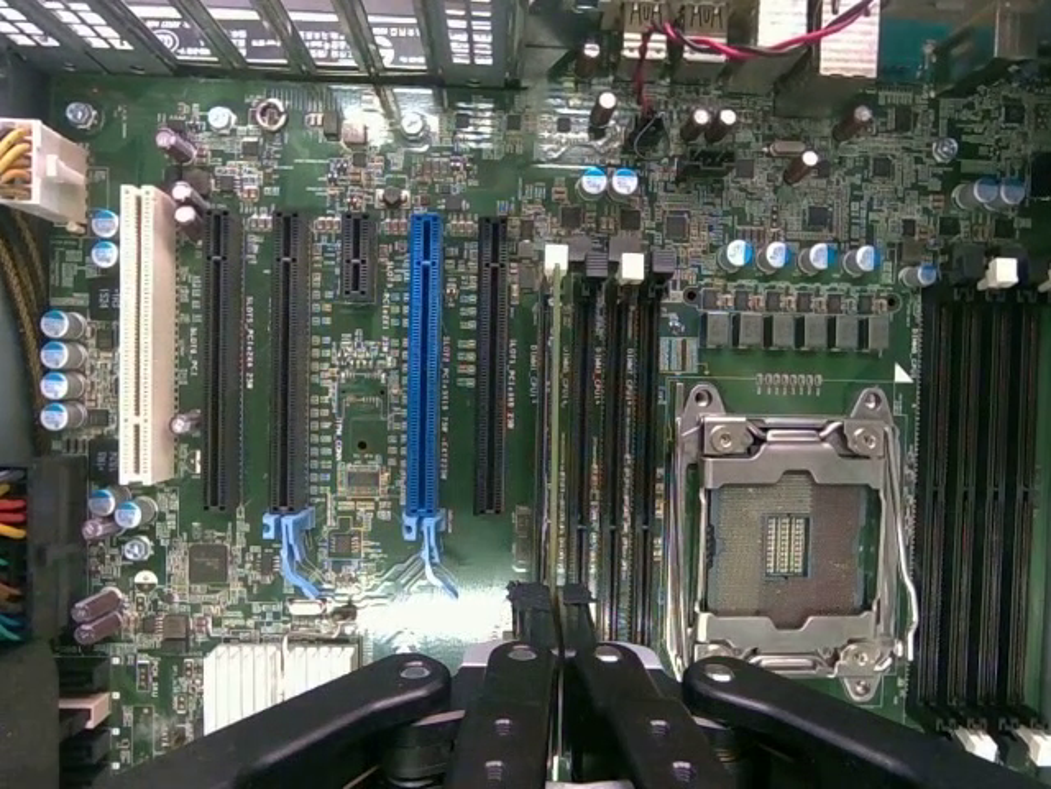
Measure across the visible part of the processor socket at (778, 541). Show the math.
Actual span: about 8.0 cm
Edges: (665, 538), (905, 545)
Span in pixels = sqrt((905 - 665)^2 + (545 - 538)^2) = 240 px
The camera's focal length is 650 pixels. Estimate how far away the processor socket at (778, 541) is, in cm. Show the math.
Depth = focal length * actual span / span in pixels = 650 * 8.0 / 240 = 21.7 cm
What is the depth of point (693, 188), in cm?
20.7
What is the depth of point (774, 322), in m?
0.20
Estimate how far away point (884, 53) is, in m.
0.20
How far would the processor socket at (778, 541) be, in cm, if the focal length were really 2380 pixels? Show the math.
Depth = focal length * actual span / span in pixels = 2380 * 8.0 / 240 = 79.3 cm
